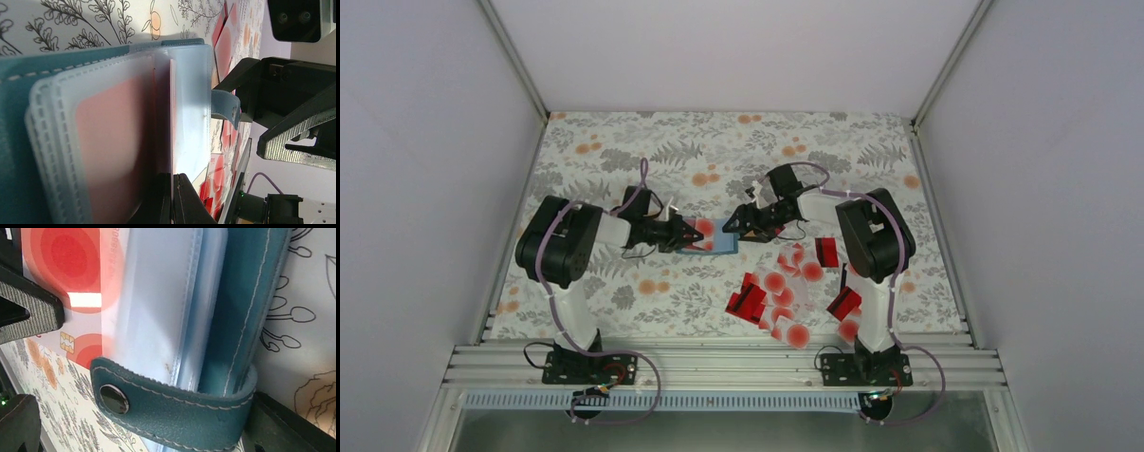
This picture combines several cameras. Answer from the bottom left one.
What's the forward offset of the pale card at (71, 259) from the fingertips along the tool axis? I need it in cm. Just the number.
5.4
